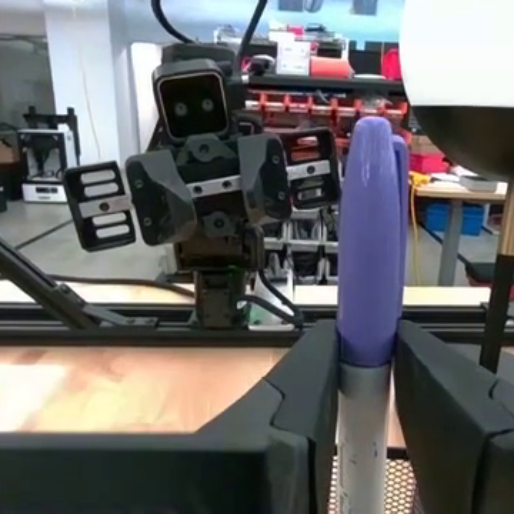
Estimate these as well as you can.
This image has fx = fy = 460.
Measured along its longest side, the purple cap at (370, 271) is about 0.05 meters.
Seen from the camera, the purple cap at (370, 271) lies at a depth of 0.09 meters.
